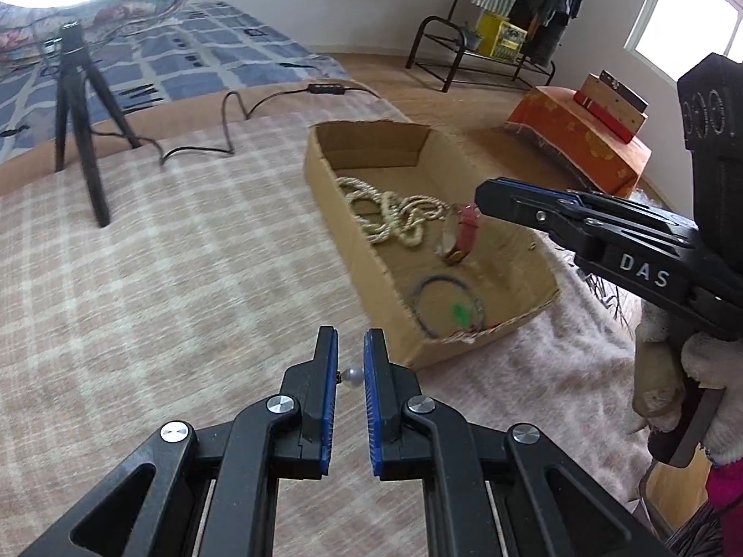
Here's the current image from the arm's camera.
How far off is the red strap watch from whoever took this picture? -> roughly 30 cm
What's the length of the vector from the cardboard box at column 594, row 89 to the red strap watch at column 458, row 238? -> roughly 182 cm
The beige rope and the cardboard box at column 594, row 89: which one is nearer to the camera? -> the beige rope
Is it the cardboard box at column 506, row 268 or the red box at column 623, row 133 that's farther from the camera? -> the red box
